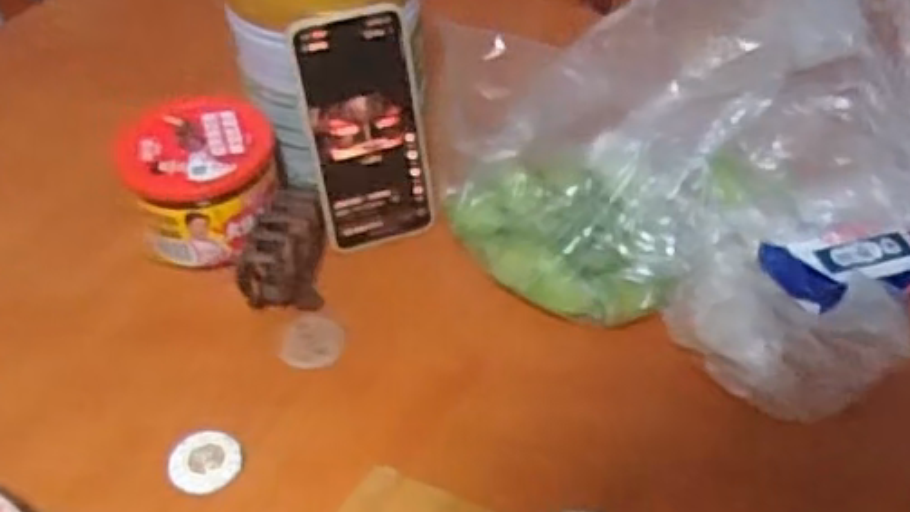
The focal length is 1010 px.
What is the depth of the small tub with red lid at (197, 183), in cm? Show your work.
Edges: (196, 97), (196, 269)
True span parallel to the image plane ≈ 12.0 cm
Span in pixels = 269 - 97 = 172 px
Depth = focal length * true span / span in pixels = 1010 * 12.0 / 172 = 70.5 cm
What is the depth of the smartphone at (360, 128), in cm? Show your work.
Edges: (346, 14), (388, 240)
True span parallel to the image plane ≈ 15.4 cm
Span in pixels = sqrt((388 - 346)^2 + (240 - 14)^2) = 230 px
Depth = focal length * true span / span in pixels = 1010 * 15.4 / 230 = 67.6 cm
